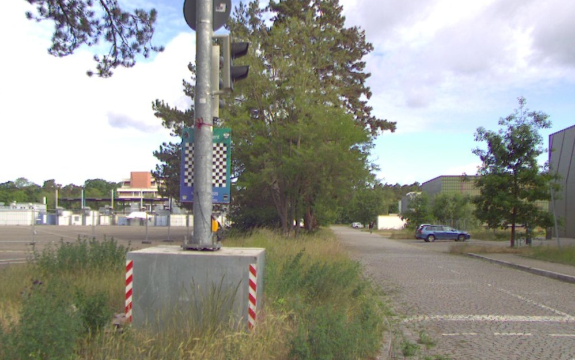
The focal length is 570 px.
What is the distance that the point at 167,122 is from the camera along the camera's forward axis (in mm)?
44349

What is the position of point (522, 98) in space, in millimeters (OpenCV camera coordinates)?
(12399, -4116, 32799)

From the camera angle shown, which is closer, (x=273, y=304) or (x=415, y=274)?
(x=273, y=304)

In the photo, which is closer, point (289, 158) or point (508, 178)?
point (508, 178)

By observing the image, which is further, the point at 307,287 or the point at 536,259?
the point at 536,259

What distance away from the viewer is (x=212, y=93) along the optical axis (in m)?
6.60

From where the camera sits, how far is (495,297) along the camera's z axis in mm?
11924

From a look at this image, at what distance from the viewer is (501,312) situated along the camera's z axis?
9.96m

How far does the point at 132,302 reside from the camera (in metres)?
5.80

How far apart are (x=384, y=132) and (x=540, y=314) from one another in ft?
131

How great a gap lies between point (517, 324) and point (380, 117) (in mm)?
40557

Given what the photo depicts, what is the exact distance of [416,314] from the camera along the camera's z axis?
9955 millimetres

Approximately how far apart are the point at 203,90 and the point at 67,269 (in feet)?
15.7

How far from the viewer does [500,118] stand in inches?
1313

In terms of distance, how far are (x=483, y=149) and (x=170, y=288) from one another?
99.3 feet

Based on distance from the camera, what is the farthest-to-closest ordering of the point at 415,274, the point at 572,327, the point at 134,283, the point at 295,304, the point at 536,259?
the point at 536,259 > the point at 415,274 > the point at 572,327 > the point at 295,304 > the point at 134,283

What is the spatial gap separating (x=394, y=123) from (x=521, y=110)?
1700 cm

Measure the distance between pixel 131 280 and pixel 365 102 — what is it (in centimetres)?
4518

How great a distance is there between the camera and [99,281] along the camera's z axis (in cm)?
852

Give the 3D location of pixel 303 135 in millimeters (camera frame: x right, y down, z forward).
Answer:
(853, -2580, 35312)

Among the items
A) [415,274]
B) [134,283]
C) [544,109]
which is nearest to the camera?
[134,283]

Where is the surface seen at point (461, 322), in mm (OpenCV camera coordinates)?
(2648, 2113, 9079)

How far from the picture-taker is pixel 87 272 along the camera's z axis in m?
9.34
